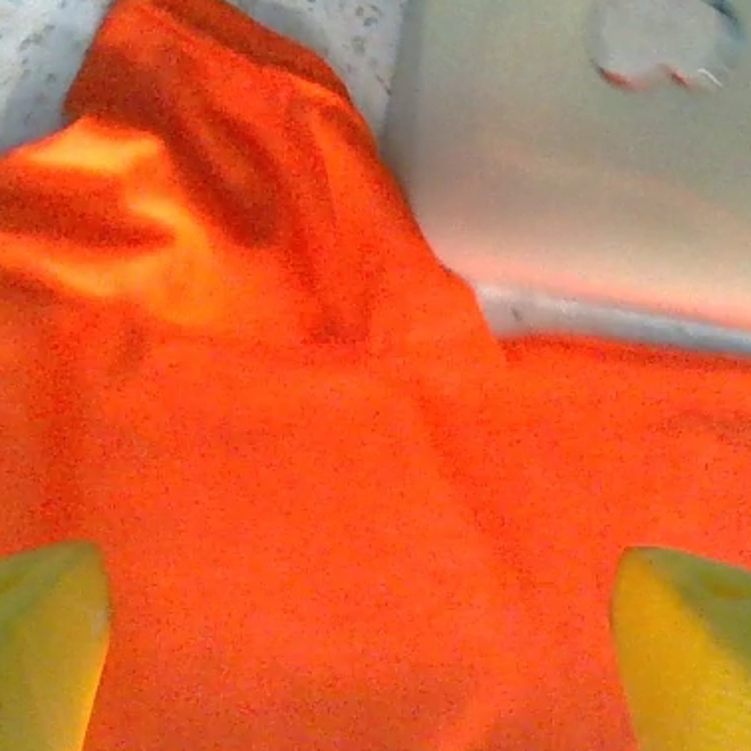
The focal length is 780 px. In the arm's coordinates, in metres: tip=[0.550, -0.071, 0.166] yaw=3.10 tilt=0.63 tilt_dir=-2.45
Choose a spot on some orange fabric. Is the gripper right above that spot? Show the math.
Orange fabric: pixel (185, 348)
Going straight down, the gripper lands at: (121, 391)
Error right in the picture ≈ 0.019 m
Error up in the picture ≈ 0.012 m
Picture right, in the arm's axes = (cos(yaw), sin(yaw)) = (cos(3.10), sin(3.10)) = (-0.999, 0.042)
Picture up, in the arm's axes = (-sin(yaw), cos(yaw)) = (-0.042, -0.999)
Move = error right * picture right + error up * picture up = 0.019 * (-0.999, 0.042) + 0.012 * (-0.042, -0.999) = (-0.019, -0.011) m
Goal = tip + move = (0.550, -0.071) + (-0.019, -0.011) = (0.531, -0.082) m
Length of the move = sqrt((-0.019)^2 + (-0.011)^2) = 0.022 m
Lined up (within 0.02 m)? 0.022 >= 0.02, so no
